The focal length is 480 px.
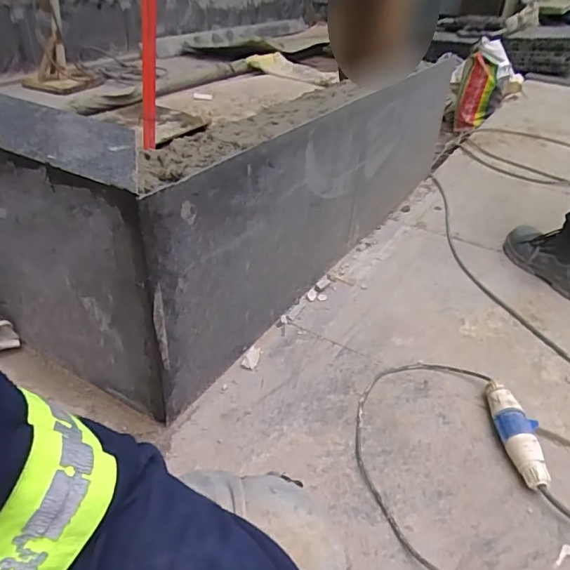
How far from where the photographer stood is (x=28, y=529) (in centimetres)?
22.0

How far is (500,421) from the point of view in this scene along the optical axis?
0.807 metres

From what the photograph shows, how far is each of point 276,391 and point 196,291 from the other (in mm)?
261

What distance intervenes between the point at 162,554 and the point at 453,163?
2.050m

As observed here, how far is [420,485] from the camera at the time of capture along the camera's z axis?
0.735 meters

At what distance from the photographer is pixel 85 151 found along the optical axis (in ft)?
2.219

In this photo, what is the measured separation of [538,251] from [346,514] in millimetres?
900

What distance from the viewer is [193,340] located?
762 mm

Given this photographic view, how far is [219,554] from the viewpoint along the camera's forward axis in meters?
0.251

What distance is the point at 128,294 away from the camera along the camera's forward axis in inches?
26.06

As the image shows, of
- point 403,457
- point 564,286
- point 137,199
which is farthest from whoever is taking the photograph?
point 564,286

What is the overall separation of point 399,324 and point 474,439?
12.15 inches

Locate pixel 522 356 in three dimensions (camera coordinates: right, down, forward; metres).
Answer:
(0.489, 0.148, 0.995)

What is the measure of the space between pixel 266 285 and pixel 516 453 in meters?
0.506

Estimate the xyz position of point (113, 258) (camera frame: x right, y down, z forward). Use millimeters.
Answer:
(-225, -35, 634)

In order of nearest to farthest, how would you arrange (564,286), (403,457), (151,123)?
(403,457) < (564,286) < (151,123)

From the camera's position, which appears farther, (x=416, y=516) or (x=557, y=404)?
(x=557, y=404)

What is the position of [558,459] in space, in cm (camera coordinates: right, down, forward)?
(44.8, 28.6, 79.2)

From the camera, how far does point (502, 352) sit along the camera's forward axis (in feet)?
3.297

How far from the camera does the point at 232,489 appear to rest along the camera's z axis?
321mm

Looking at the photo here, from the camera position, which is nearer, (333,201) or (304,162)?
(304,162)

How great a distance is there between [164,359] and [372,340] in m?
0.461
